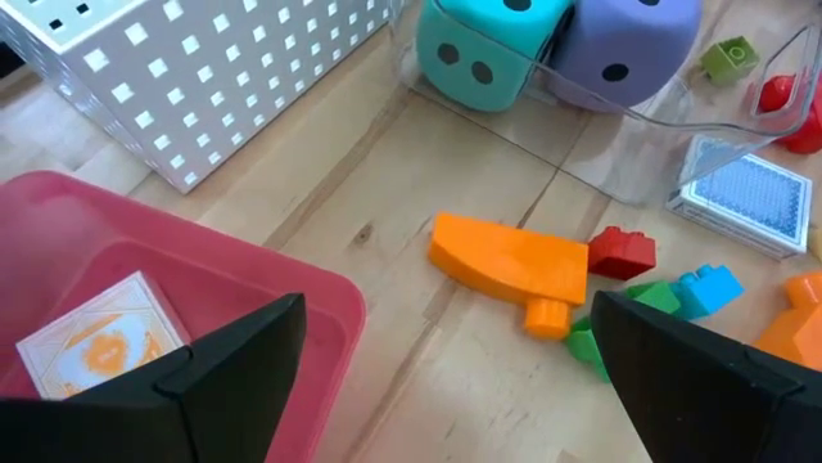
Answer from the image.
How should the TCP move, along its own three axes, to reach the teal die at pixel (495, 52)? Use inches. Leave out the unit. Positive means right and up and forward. 1.6, 2.9, 7.3
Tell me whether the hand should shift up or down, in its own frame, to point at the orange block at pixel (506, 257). down
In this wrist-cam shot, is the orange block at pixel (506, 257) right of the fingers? yes
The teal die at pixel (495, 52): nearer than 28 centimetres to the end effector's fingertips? yes
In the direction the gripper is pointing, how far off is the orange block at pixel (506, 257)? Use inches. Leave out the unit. 5.2
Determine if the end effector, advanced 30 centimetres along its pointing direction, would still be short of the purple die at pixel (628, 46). no
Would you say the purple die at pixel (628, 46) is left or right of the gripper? right
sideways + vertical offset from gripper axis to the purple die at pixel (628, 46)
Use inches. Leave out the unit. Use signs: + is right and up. 5.2, 3.1
